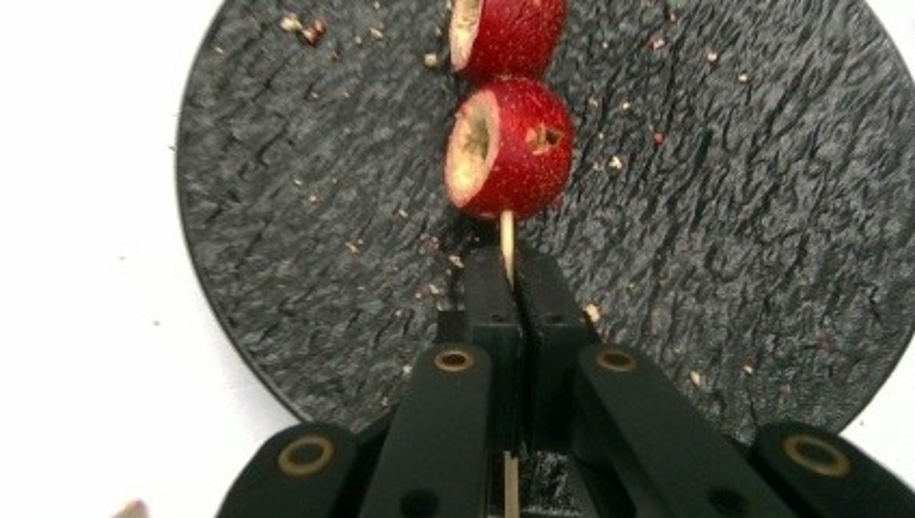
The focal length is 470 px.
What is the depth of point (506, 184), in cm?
9.1
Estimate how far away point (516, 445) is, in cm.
8.3
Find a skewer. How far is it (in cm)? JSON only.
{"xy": [506, 221], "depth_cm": 9.7}
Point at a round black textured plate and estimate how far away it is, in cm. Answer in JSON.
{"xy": [728, 238], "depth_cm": 13.2}
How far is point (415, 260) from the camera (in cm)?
12.8
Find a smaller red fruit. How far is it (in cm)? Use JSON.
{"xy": [510, 145], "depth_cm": 8.8}
